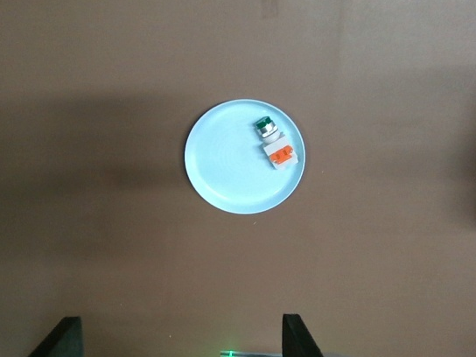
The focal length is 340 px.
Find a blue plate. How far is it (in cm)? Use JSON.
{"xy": [231, 172], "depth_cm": 54.4}
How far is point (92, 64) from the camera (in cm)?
50.6
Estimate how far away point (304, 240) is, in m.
0.582
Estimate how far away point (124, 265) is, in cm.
64.8
